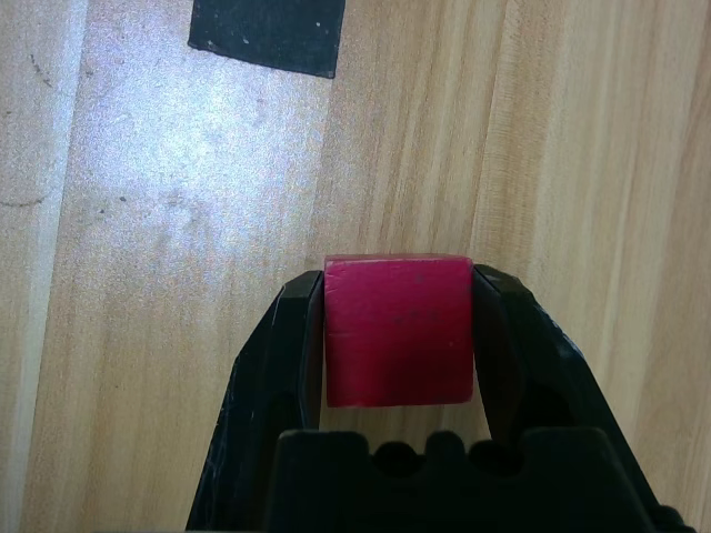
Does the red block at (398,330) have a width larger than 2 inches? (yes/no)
no

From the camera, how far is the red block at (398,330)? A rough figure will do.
approximately 4 inches

